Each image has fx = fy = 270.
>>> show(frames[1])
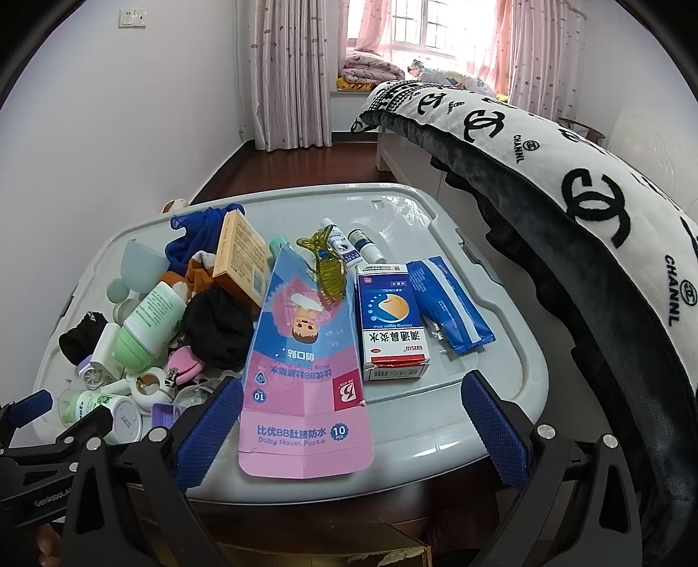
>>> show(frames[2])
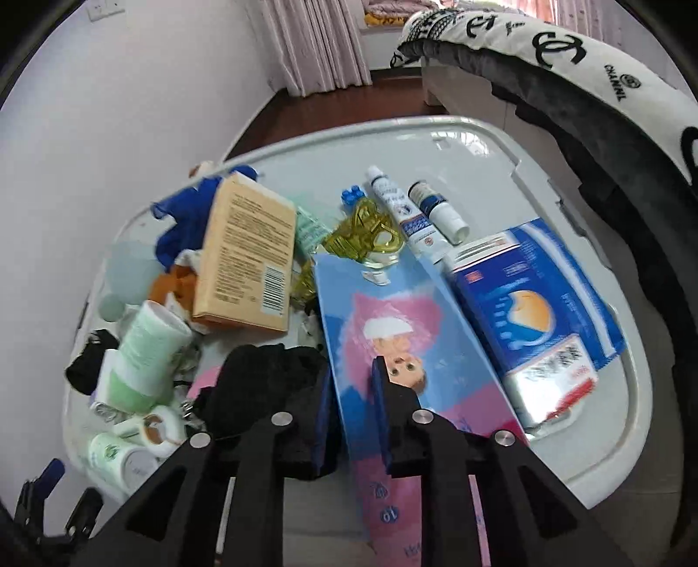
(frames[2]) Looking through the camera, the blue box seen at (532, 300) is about 5.1 inches away.
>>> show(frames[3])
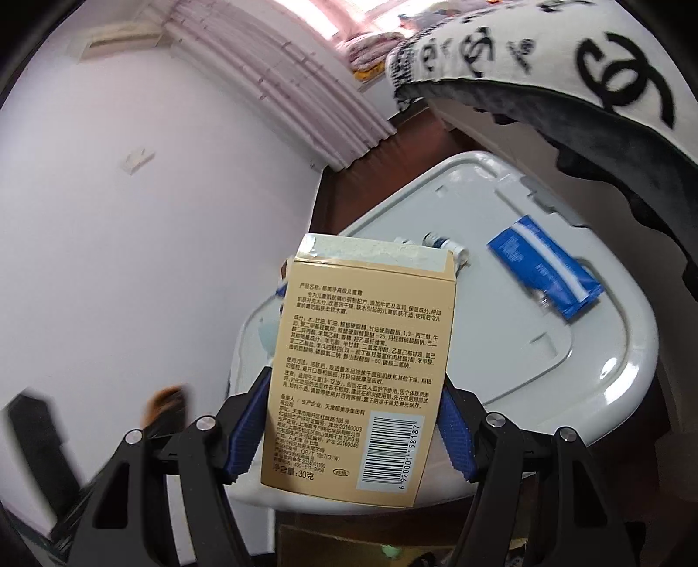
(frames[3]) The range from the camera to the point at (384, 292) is 3.9 inches.
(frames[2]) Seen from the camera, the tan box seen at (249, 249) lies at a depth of 6.7 inches.
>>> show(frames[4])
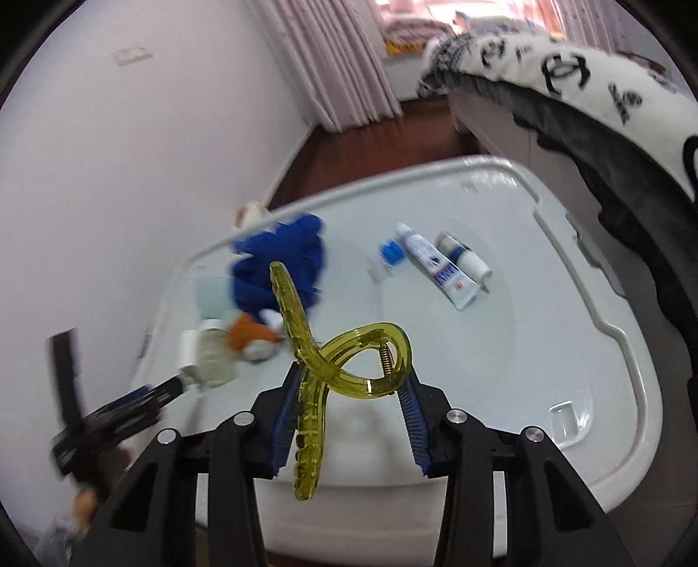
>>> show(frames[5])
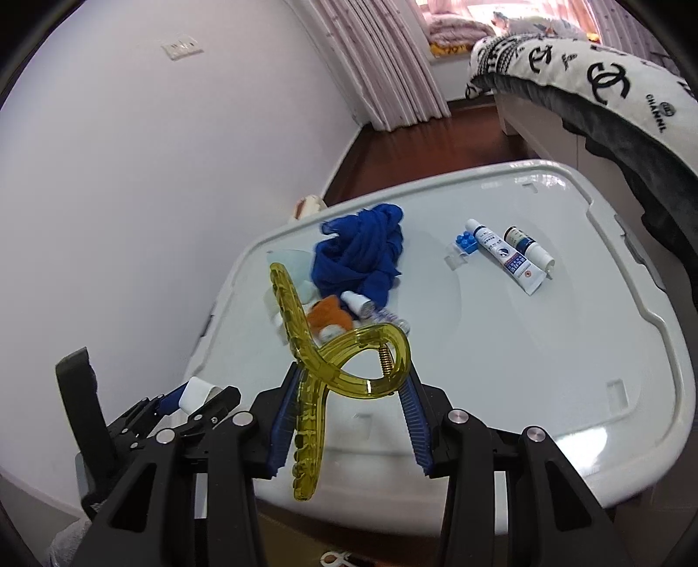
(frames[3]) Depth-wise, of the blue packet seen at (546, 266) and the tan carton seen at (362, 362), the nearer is the tan carton.
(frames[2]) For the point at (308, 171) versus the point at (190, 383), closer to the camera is the point at (190, 383).
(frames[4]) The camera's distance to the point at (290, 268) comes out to 10.3 inches.
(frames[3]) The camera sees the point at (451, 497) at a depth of 6.9 inches.
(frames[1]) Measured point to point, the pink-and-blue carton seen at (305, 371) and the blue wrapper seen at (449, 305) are 5.9 inches apart.
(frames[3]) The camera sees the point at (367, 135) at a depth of 68.6 inches.
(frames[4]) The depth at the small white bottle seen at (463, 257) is 9.1 inches.
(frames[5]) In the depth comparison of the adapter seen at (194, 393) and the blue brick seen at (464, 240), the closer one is the adapter.
